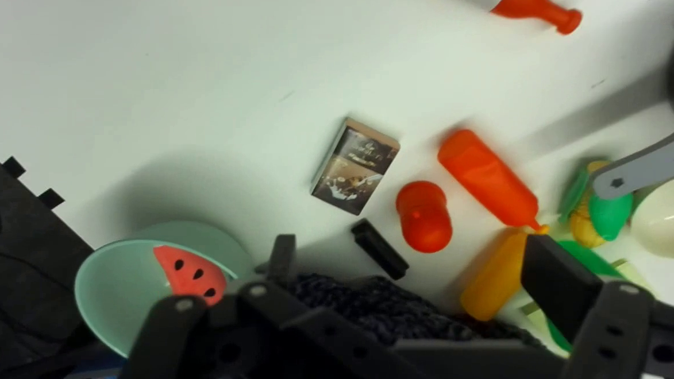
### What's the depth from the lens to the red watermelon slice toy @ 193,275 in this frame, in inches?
15.4 inches.

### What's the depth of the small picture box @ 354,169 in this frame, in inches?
13.9 inches.

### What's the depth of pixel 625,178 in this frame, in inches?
11.5 inches.

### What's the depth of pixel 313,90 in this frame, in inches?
13.5 inches.

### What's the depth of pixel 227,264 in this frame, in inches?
13.2 inches.

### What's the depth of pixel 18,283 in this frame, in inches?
63.0 inches.

